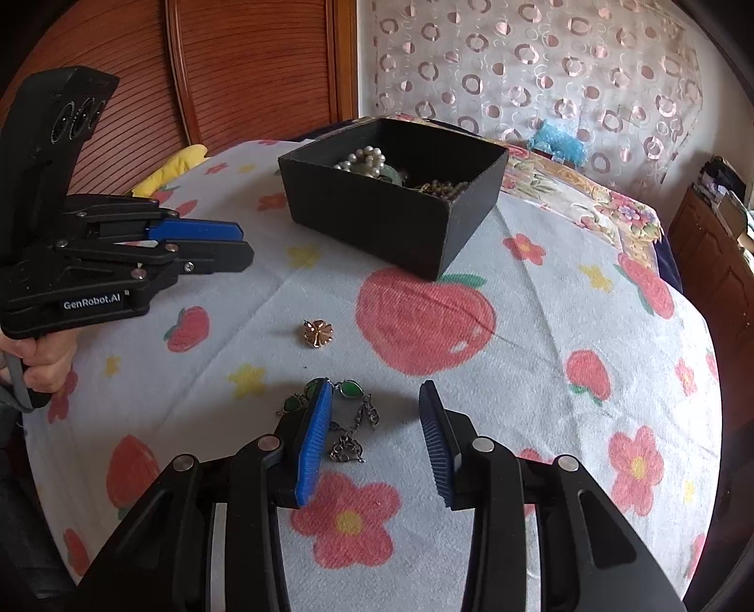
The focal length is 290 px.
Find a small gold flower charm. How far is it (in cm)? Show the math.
Position in the image: (318, 333)
Edges: (302, 333), (333, 333)
Span in pixels = 333 - 302 = 31 px
True span: about 1.6 cm
Distance from the camera = focal length * true span / span in pixels = 290 * 1.6 / 31 = 15.0 cm
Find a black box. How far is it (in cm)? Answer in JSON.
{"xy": [391, 217], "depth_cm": 15.4}
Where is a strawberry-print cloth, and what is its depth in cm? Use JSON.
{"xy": [542, 330], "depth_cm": 15.0}
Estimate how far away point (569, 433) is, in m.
0.113
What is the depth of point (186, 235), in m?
0.140
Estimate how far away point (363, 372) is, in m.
0.138
